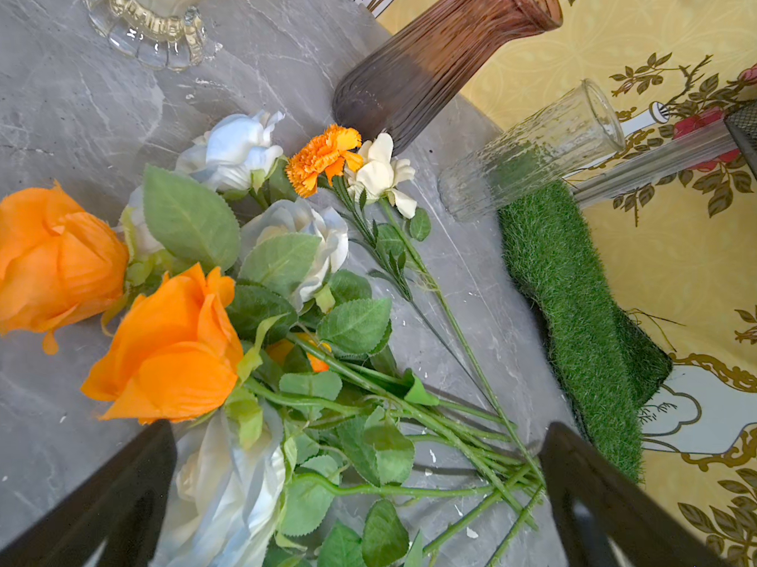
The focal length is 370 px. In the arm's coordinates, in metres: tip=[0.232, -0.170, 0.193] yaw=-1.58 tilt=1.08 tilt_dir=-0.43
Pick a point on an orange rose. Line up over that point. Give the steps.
Orange rose: pixel (46, 278)
Spot straight below the gripper: (205, 437)
Gap right in the picture ≈ -0.080 m
Gap up in the picture ≈ 0.059 m
Picture right, in the arm's axes = (cos(yaw), sin(yaw)) = (cos(-1.58), sin(-1.58)) = (-0.009, -1.000)
Picture up, in the arm's axes = (-sin(yaw), cos(yaw)) = (1.000, -0.009)
Move = gap right × picture right + gap up × picture up = -0.080 × (-0.009, -1.000) + 0.059 × (1.000, -0.009) = (0.060, 0.079) m
Goal = tip + move = (0.232, -0.170) + (0.060, 0.079) = (0.292, -0.091) m
Length of the move = √(0.060² + 0.079²) = 0.099 m
Lined up before the move (within 0.02 m)? 0.099 ≥ 0.02, so no
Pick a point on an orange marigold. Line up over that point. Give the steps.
Orange marigold: pixel (325, 155)
Spot straight below the gripper: (205, 437)
Gap right in the picture ≈ 0.075 m
Gap up in the picture ≈ 0.203 m
Picture right, in the arm's axes = (cos(yaw), sin(yaw)) = (cos(-1.58), sin(-1.58)) = (-0.009, -1.000)
Picture up, in the arm's axes = (-sin(yaw), cos(yaw)) = (1.000, -0.009)
Move = gap right × picture right + gap up × picture up = 0.075 × (-0.009, -1.000) + 0.203 × (1.000, -0.009) = (0.202, -0.077) m
Goal = tip + move = (0.232, -0.170) + (0.202, -0.077) = (0.434, -0.247) m
Length of the move = √(0.202² + (-0.077)²) = 0.216 m
Lined up before the move (within 0.02 m)? 0.216 ≥ 0.02, so no
